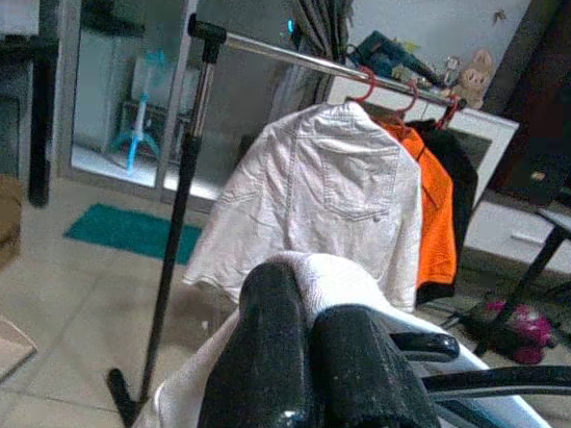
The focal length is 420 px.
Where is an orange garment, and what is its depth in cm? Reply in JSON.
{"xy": [434, 217], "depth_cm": 89.9}
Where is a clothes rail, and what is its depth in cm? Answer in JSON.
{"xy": [346, 72], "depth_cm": 78.0}
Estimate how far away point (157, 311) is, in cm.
82.0
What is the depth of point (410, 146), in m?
0.888
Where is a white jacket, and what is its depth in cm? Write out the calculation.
Position in the image: (327, 195)
Opposite edges: (218, 199), (421, 208)
Size in pixels = √((421 − 218)² + (208 − 199)²) = 203 px
Real size ≈ 42.8 cm
Depth = focal length × real size / size in pixels = 420 × 42.8 / 203 = 88.6 cm
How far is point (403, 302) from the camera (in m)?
0.879
